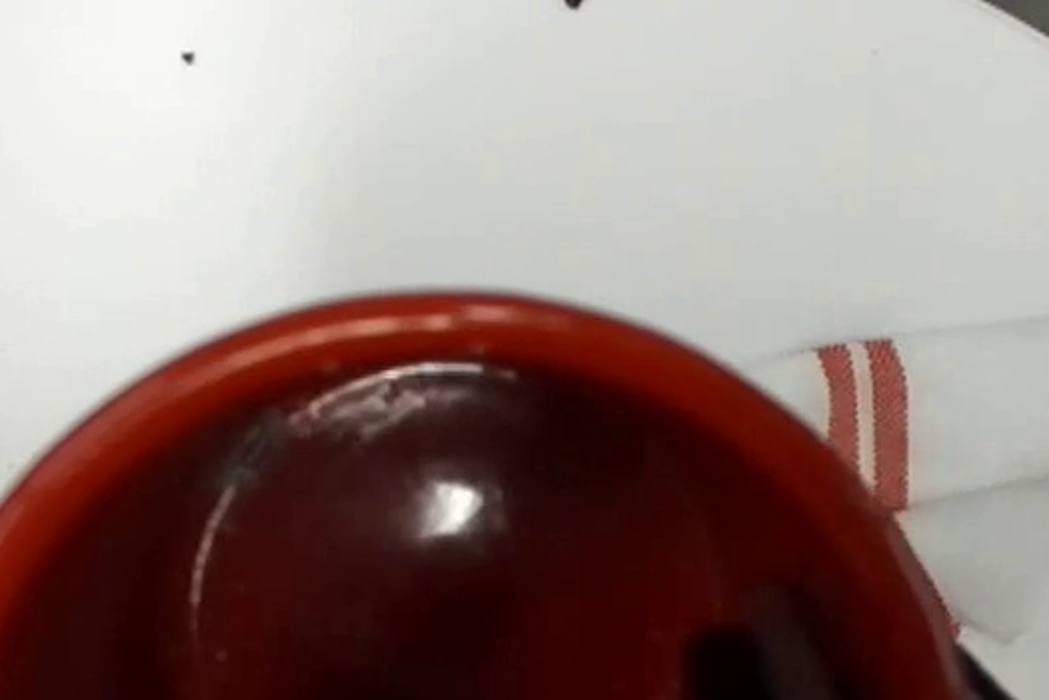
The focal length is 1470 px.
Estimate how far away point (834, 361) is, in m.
0.417
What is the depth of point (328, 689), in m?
0.190
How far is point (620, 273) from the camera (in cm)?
41.1
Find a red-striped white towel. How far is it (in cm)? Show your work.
Position in the image: (960, 409)
Opposite edges: (936, 330), (959, 493)
Size in the image = sqrt((959 - 936)^2 + (493 - 330)^2) = 165 px
True size ≈ 4.8 cm
Depth = focal length * true size / size in the image = 1470 * 4.8 / 165 = 42.8 cm
